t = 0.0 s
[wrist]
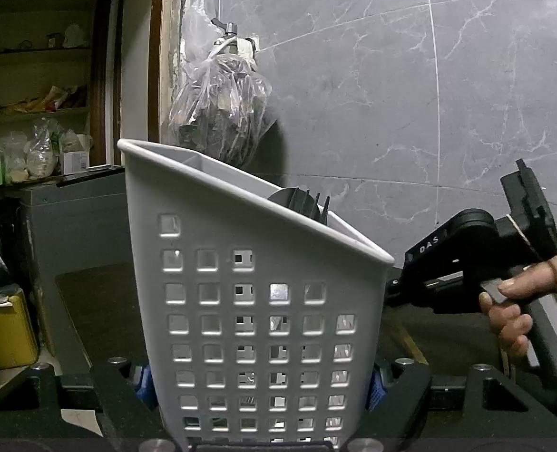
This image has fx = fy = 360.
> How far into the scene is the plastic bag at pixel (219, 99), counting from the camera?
It's roughly 63.5cm from the lens.
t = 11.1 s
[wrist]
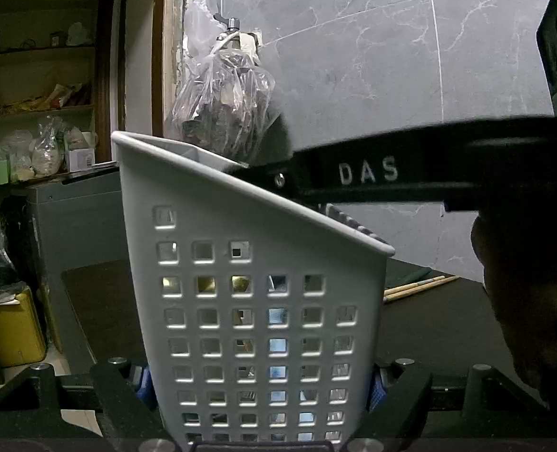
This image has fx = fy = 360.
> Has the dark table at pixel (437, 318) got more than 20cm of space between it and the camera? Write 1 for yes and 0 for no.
1
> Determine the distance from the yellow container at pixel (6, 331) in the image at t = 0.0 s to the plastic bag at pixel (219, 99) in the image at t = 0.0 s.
Somewhere around 149.6cm.
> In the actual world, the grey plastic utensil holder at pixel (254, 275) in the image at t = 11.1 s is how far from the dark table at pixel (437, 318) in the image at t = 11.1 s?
Close to 33.6cm.
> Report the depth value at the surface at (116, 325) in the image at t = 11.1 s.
34.7cm or so.
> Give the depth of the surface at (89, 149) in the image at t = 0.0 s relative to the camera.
I'd say 181.0cm.
